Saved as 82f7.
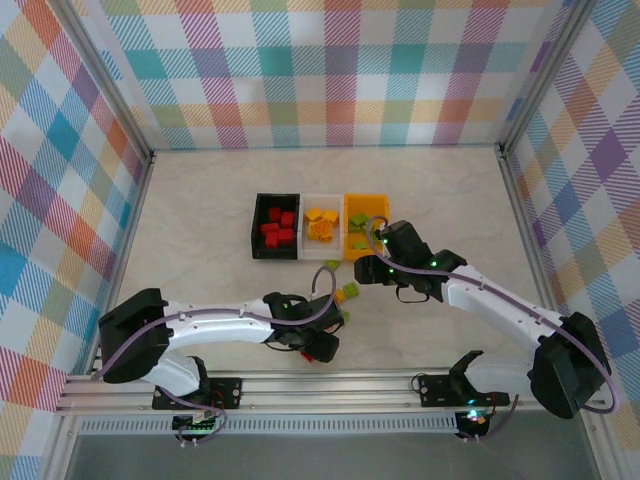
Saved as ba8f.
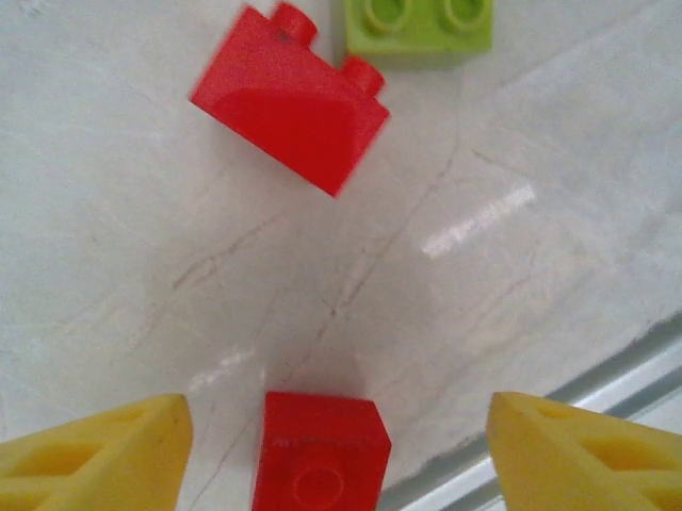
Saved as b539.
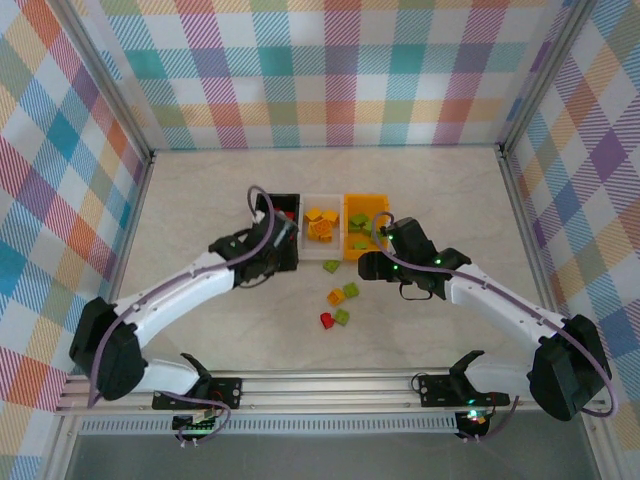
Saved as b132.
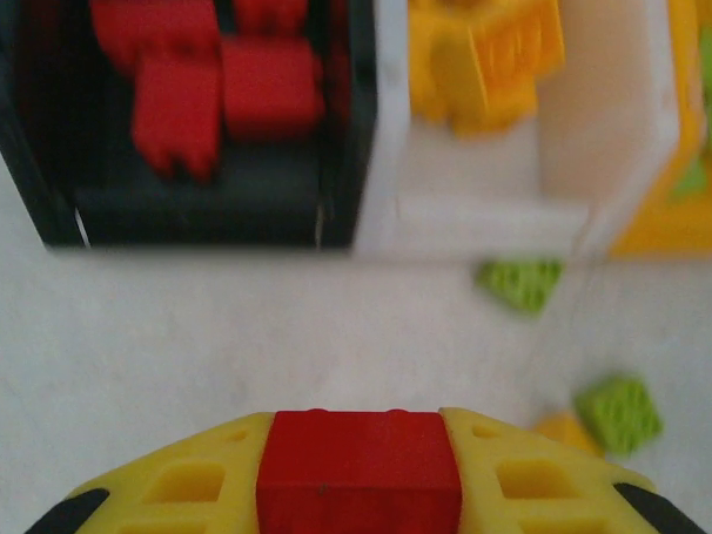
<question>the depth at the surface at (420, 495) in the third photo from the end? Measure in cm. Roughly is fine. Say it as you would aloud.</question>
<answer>Thirteen centimetres.</answer>
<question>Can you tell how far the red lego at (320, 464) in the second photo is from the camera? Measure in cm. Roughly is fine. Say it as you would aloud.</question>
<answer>Ten centimetres.</answer>
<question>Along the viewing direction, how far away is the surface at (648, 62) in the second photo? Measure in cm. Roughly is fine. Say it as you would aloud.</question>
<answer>Eleven centimetres.</answer>
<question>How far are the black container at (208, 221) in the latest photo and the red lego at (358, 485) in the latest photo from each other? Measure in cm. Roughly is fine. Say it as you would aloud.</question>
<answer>Fourteen centimetres.</answer>
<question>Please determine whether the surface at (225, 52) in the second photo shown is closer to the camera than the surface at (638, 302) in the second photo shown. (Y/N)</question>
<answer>Y.</answer>
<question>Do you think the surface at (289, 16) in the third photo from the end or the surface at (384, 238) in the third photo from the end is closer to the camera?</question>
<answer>The surface at (289, 16) in the third photo from the end.</answer>
